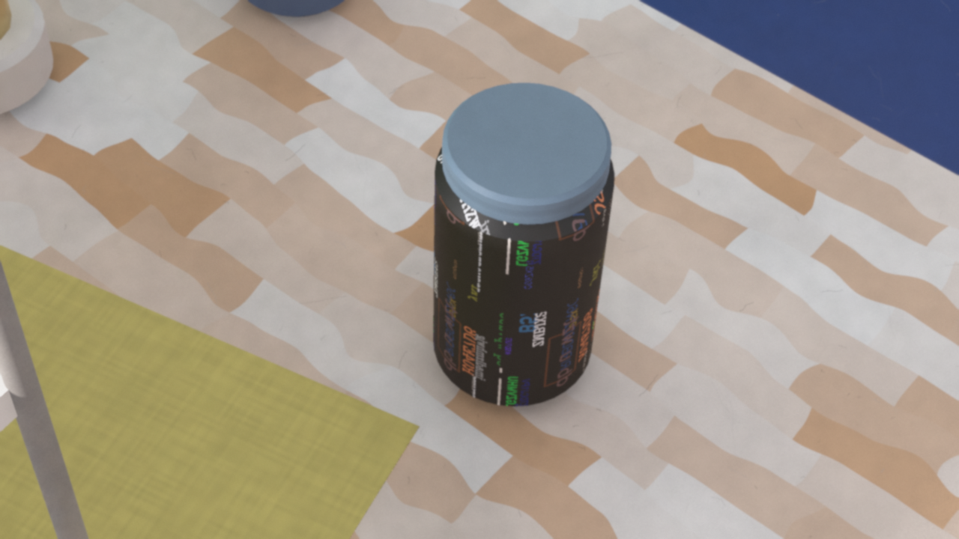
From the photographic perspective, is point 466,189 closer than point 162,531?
Yes

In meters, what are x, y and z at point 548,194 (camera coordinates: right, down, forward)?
(0.027, -0.029, 0.629)

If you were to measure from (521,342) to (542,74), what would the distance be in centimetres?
22.7

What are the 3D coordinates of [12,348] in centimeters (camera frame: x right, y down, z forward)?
(-14.2, 2.4, 49.3)

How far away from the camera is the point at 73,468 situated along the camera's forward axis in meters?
0.709

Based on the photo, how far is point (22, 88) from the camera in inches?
32.92

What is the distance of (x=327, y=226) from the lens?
80.1 centimetres

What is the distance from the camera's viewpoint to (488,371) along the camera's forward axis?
712 mm

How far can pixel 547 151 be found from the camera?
0.643 meters

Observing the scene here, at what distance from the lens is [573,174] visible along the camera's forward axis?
2.087 ft

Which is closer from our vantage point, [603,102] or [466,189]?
[466,189]

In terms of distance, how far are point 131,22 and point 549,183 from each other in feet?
1.156

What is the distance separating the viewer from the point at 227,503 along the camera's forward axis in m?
0.700

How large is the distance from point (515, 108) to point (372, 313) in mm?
154

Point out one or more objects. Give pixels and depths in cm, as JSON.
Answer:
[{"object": "jar", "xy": [519, 241], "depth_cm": 64.0}]

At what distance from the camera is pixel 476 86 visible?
2.840 feet

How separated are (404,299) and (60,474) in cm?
25.2
